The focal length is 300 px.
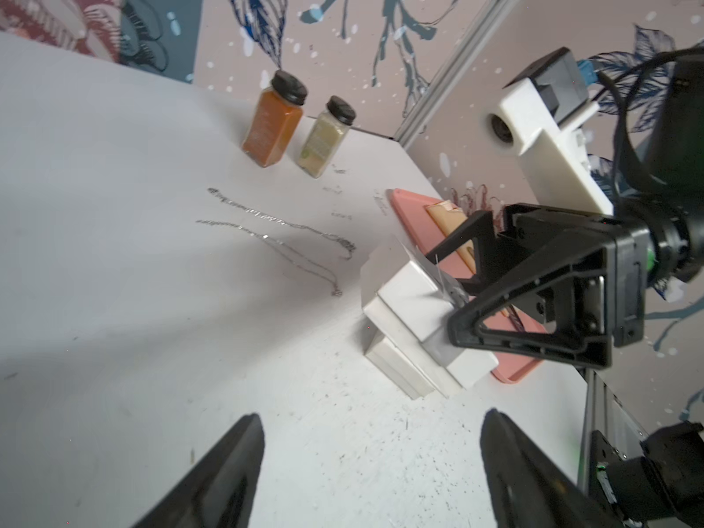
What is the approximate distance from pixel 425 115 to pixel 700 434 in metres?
0.785

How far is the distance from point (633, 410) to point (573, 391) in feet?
0.760

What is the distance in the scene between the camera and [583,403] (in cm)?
53.0

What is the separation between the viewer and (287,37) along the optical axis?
49.4 centimetres

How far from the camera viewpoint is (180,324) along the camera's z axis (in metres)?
0.240

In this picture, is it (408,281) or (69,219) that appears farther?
(69,219)

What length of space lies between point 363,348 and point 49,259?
260 millimetres

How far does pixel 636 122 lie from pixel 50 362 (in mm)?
862

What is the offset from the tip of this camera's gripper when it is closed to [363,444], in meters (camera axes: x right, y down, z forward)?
(0.004, 0.098, 0.165)

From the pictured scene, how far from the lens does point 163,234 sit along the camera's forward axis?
276 millimetres

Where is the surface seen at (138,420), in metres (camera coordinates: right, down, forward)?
(-0.131, 0.090, 0.194)

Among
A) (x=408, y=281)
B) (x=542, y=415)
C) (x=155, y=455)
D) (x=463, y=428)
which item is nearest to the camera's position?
(x=408, y=281)

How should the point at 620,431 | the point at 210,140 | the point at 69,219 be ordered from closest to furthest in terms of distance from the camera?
the point at 69,219 < the point at 210,140 < the point at 620,431

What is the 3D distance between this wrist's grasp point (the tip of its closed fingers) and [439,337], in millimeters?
68

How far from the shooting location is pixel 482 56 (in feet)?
2.287

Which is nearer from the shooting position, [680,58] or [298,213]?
[680,58]

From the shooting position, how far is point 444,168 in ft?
2.661

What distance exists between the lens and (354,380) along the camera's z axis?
0.294 meters

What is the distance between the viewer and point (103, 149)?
0.961 feet

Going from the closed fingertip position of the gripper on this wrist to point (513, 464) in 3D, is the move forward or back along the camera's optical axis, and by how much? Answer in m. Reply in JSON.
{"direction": "back", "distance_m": 0.021}

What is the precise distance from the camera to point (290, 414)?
24.4 cm

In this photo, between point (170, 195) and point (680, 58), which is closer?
point (680, 58)

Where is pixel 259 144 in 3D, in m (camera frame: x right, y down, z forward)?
(-0.119, -0.145, 0.392)

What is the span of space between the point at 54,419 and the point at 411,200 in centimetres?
57.4

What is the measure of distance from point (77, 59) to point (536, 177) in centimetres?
47.5

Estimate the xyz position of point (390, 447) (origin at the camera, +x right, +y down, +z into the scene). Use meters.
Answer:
(0.036, 0.157, 0.273)

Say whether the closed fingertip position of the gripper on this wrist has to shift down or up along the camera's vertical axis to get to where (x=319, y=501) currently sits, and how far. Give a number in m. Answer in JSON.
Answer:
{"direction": "down", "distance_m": 0.112}
